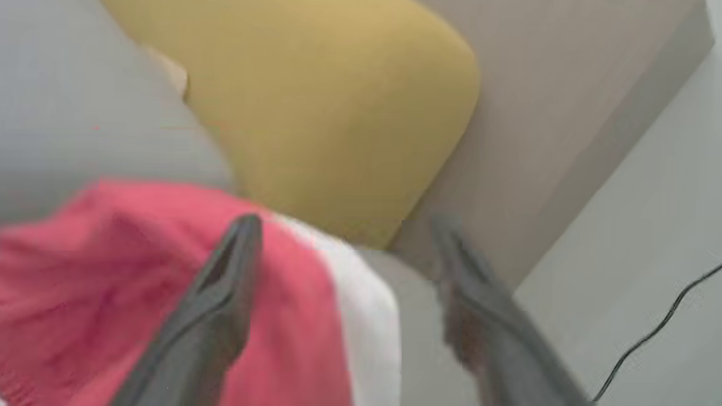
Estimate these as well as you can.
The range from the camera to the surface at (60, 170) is 47.5 cm.
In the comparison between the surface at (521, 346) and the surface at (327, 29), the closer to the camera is the surface at (521, 346).
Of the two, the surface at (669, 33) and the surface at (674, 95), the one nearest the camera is the surface at (669, 33).
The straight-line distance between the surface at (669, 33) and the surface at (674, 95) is 26.0 cm.
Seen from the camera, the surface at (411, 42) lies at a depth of 63.9 cm.
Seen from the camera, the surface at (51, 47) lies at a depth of 63.7 cm.
